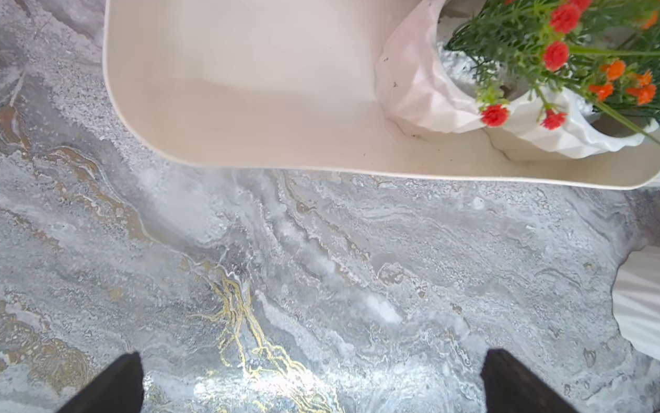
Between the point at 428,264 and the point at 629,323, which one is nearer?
the point at 428,264

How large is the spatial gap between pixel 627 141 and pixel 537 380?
0.21 m

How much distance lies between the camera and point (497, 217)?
306mm

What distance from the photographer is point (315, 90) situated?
26.0cm

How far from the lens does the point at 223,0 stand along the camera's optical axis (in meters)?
0.24

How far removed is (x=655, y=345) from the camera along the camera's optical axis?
0.31 metres

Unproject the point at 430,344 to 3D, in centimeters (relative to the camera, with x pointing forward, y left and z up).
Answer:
(29.6, -7.9, -10.1)

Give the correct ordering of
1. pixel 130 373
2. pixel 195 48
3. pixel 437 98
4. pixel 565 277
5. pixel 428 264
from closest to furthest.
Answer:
pixel 130 373 → pixel 437 98 → pixel 195 48 → pixel 428 264 → pixel 565 277

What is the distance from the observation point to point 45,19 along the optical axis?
216 mm

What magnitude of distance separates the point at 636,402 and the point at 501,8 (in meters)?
0.37

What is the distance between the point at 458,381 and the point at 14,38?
39.8 centimetres

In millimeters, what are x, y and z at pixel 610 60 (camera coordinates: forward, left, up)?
(151, -120, 59)

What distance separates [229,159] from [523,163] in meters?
0.24

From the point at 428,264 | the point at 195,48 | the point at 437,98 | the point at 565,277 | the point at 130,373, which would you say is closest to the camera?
the point at 130,373

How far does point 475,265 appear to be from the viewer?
30.3cm

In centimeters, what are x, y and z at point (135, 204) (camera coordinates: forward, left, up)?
(23.6, 13.4, 0.2)

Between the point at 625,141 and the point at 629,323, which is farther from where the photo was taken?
the point at 629,323

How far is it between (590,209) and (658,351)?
115mm

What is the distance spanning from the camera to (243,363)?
26.0 centimetres

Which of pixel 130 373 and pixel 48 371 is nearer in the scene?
pixel 130 373

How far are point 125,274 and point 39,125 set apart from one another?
0.354 feet

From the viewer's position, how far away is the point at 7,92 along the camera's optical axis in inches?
8.40

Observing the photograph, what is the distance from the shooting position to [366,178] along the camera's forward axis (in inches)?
10.88
